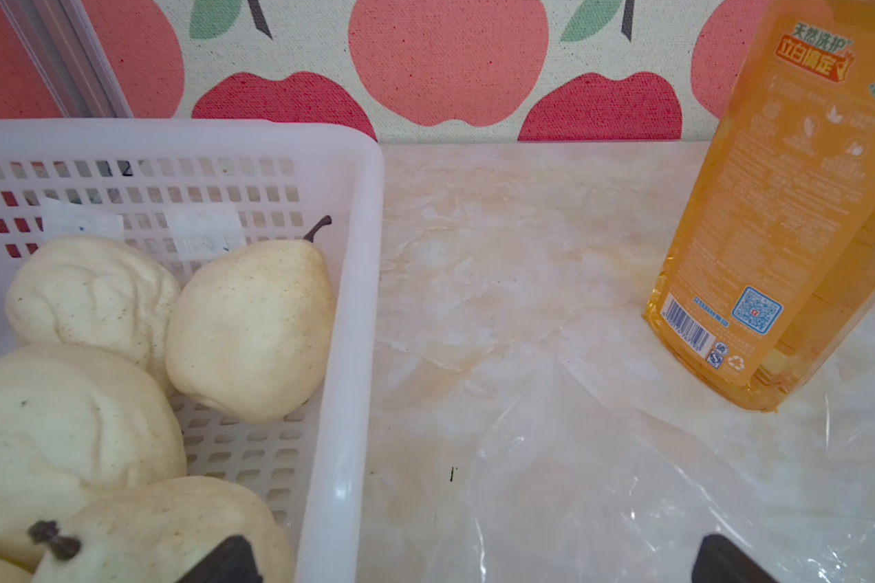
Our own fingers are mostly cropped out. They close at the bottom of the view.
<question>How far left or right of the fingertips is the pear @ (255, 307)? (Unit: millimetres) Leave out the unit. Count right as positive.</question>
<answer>-96</answer>
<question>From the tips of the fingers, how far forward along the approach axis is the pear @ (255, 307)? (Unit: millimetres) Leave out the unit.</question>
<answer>112</answer>
